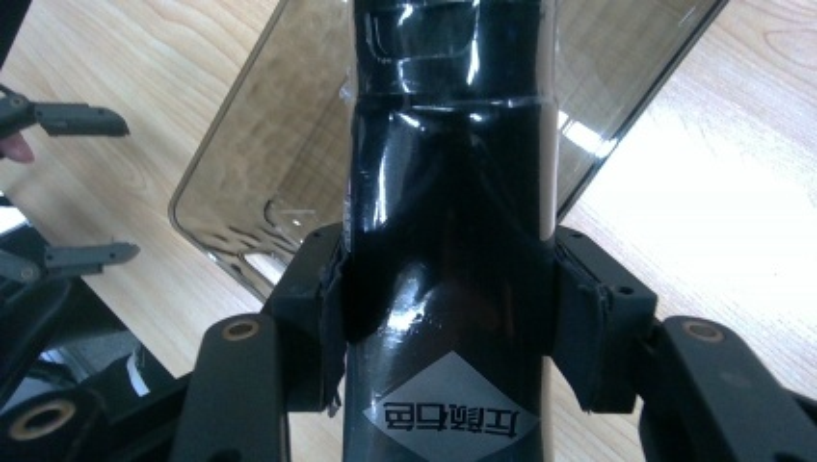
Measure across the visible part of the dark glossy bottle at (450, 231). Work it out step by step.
Real span: about 4.0 cm
Endpoints: (346, 230), (552, 232)
Span in the image = sqrt((552 - 346)^2 + (232 - 230)^2) = 206 px
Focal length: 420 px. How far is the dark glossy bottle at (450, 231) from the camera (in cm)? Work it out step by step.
Distance = focal length * real span / span in the image = 420 * 4.0 / 206 = 8.2 cm
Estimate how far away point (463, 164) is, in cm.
7.3
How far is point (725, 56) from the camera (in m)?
0.20
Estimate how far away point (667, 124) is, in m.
0.21
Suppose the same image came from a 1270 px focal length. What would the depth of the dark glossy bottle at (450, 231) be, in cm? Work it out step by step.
Distance = focal length * real span / span in the image = 1270 * 4.0 / 206 = 24.7 cm
